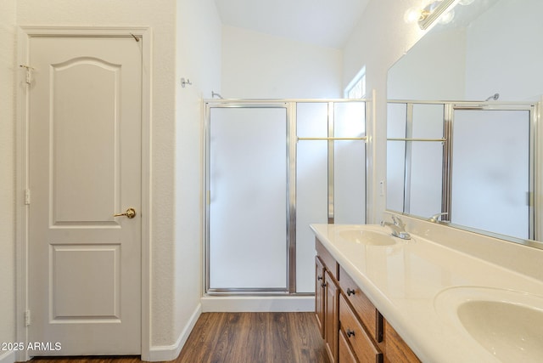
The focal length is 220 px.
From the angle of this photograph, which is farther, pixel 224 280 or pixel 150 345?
pixel 224 280

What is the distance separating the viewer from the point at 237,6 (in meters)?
2.58

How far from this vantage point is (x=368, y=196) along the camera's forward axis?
2092 millimetres

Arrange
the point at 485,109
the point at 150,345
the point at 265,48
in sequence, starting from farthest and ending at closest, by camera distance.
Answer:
the point at 265,48, the point at 150,345, the point at 485,109

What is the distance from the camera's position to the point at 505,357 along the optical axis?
0.52m

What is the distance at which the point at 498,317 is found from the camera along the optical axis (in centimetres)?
58

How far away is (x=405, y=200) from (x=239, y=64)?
8.90 ft

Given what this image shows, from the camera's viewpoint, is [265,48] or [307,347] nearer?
[307,347]

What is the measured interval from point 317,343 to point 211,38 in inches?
125

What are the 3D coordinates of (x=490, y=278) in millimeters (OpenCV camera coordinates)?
(763, 336, 751)

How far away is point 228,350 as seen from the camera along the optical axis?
1569 millimetres

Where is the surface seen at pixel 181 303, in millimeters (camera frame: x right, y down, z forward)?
(-671, 907, 1604)

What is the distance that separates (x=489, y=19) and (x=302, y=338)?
2.16 metres

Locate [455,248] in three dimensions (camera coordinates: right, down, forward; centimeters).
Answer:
(87, 32, 102)

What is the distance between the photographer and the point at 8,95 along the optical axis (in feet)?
4.65

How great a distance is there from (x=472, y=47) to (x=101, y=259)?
2407 millimetres

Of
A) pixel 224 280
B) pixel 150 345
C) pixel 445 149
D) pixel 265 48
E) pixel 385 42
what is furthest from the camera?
pixel 265 48

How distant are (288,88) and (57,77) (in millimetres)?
2396

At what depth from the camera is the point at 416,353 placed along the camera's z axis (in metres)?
0.47

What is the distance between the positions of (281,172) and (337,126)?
2.49 feet

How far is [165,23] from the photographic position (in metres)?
1.49

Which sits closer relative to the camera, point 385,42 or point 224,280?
point 385,42

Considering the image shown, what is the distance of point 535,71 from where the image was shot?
0.73m
